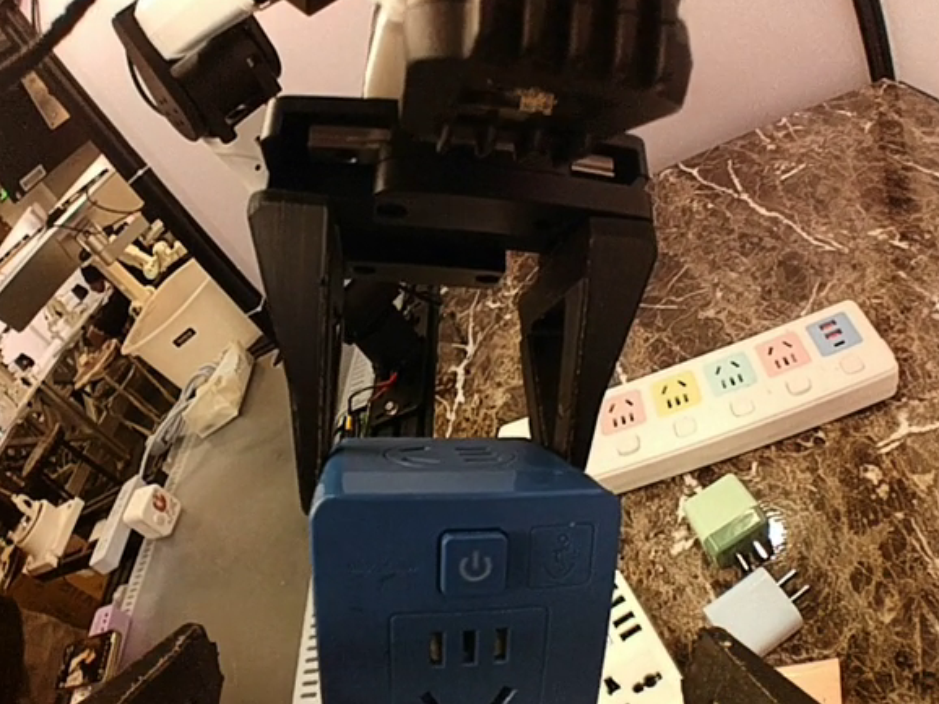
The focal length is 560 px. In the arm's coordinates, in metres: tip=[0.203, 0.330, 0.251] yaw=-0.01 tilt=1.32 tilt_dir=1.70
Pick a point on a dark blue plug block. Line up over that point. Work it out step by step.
Dark blue plug block: pixel (465, 553)
Where the gripper would land: (470, 675)
Gap right in the image ≈ 0.009 m
Gap up in the image ≈ 0.016 m
Image right, in the arm's axes = (cos(yaw), sin(yaw)) = (cos(-0.01), sin(-0.01)) = (1.000, -0.010)
Image up, in the arm's axes = (-sin(yaw), cos(yaw)) = (0.010, 1.000)
Move = gap right × image right + gap up × image up = 0.009 × (1.000, -0.010) + 0.016 × (0.010, 1.000) = (0.009, 0.016) m
Goal = tip + move = (0.203, 0.330) + (0.009, 0.016) = (0.212, 0.346) m
Distance to move = √(0.009² + 0.016²) = 0.018 m
Lined up to begin with (within 0.02 m)? 0.018 < 0.02, so yes
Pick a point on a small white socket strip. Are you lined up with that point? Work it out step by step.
Small white socket strip: pixel (822, 366)
Where the gripper would land: (470, 675)
Gap right in the image ≈ 0.166 m
Gap up in the image ≈ 0.210 m
Image right, in the arm's axes = (cos(yaw), sin(yaw)) = (cos(-0.01), sin(-0.01)) = (1.000, -0.010)
Image up, in the arm's axes = (-sin(yaw), cos(yaw)) = (0.010, 1.000)
Move = gap right × image right + gap up × image up = 0.166 × (1.000, -0.010) + 0.210 × (0.010, 1.000) = (0.168, 0.208) m
Goal = tip + move = (0.203, 0.330) + (0.168, 0.208) = (0.371, 0.538) m
Distance to move = √(0.168² + 0.208²) = 0.267 m
Lined up (within 0.02 m)? 0.267 ≥ 0.02, so no
